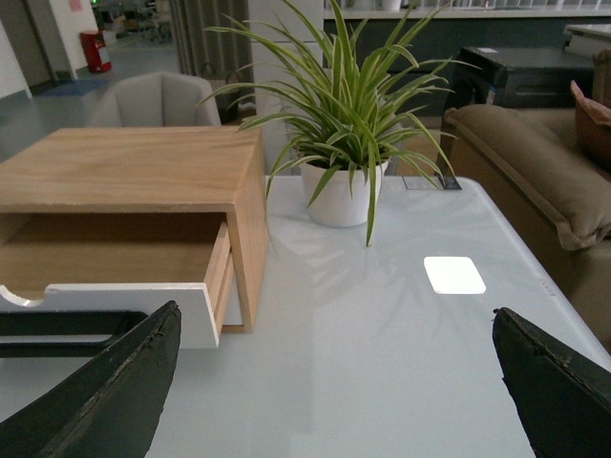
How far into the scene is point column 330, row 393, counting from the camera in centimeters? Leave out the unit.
46.7
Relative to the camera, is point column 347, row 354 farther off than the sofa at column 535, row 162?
no
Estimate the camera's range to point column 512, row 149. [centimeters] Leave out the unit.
127.9
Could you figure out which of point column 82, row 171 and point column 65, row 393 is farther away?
point column 82, row 171
